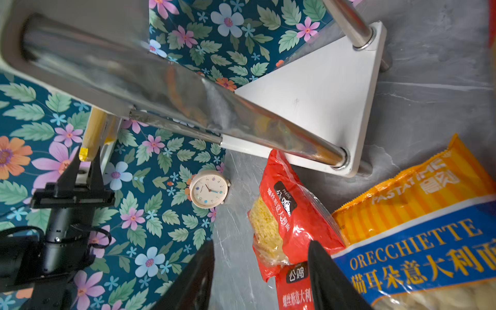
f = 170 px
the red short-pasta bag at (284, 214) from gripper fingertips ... 20 cm
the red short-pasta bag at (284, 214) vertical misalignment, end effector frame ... down: 13 cm
